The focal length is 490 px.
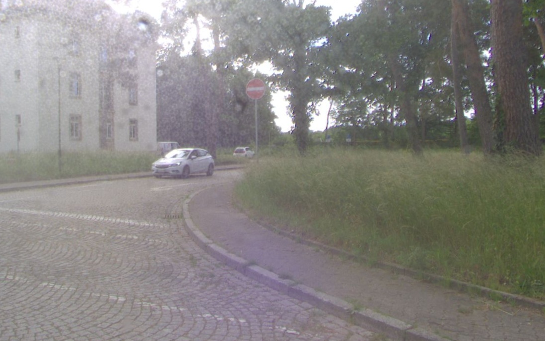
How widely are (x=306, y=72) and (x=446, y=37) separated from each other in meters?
32.4

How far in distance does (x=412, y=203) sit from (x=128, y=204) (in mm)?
8682

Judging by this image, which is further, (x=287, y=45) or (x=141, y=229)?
(x=287, y=45)

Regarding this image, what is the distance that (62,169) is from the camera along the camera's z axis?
2217 cm

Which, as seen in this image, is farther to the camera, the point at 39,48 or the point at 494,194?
the point at 39,48

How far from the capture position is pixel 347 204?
8.21 meters

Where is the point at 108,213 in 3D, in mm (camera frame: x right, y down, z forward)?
(-3869, 990, 11114)

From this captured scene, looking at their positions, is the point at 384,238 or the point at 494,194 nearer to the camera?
the point at 494,194

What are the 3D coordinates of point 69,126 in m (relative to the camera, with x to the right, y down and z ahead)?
(-17.28, -3.62, 39.36)

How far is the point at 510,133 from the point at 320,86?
939 centimetres

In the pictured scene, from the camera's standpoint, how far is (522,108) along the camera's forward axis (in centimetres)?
1027

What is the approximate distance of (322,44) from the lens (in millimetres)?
17221

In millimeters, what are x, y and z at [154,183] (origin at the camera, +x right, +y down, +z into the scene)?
(-4968, 537, 19997)

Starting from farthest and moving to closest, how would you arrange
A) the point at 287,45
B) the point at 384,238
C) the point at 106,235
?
the point at 287,45, the point at 106,235, the point at 384,238

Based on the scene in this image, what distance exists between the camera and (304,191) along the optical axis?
9.21 m

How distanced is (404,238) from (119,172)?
70.4 ft

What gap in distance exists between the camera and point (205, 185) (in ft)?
66.8

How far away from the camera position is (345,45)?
16.9 m

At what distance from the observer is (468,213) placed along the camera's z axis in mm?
6340

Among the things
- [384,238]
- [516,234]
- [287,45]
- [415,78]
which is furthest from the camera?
[415,78]

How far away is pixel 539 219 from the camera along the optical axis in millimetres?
5675

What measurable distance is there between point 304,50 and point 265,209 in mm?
10229

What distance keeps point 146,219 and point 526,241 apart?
24.0 ft
